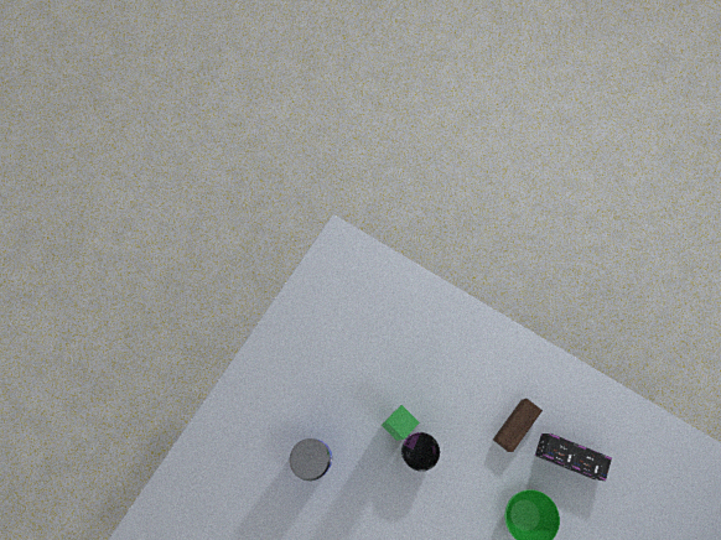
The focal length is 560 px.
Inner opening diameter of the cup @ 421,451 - 7cm
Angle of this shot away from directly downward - 18°
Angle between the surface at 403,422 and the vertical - 90°
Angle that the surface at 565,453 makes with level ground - 0°
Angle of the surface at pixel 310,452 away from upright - 90°
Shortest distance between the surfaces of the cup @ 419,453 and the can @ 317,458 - 13cm
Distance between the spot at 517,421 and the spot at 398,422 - 28cm
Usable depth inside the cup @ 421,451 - 7cm
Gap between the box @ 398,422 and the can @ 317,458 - 11cm
